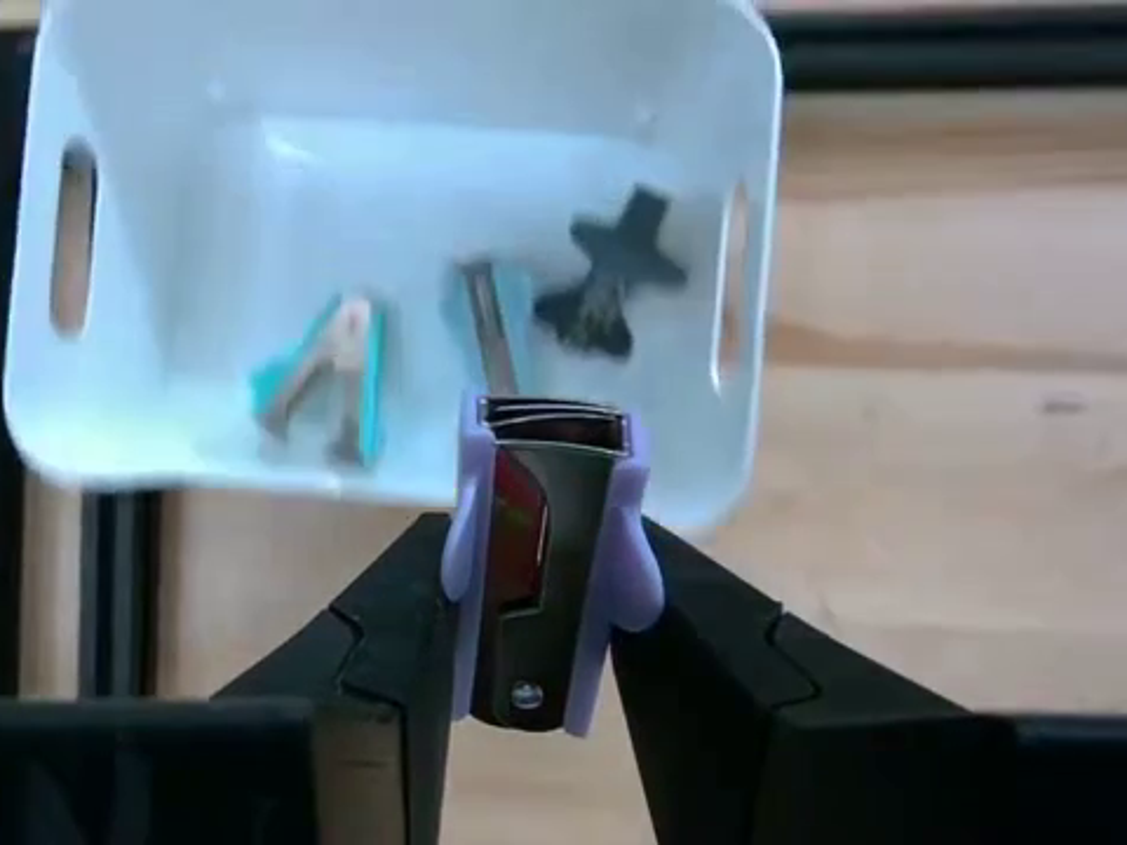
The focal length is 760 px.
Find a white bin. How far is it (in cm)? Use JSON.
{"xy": [149, 142], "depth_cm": 25.1}
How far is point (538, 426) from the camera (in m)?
0.093
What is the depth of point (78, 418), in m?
0.229
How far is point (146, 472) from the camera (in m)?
0.215
